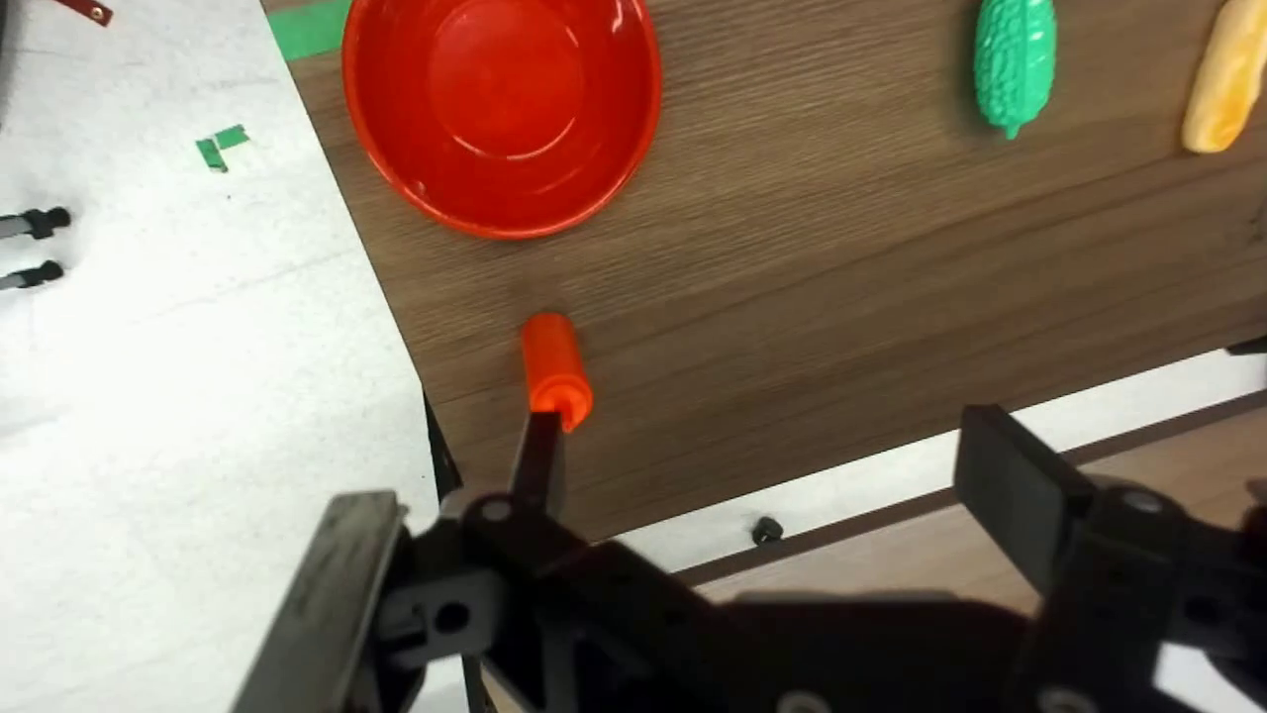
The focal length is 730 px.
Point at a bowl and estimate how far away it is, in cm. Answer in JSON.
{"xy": [503, 87], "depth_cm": 41.2}
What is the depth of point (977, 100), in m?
0.464
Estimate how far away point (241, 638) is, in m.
1.343
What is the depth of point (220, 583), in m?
1.293
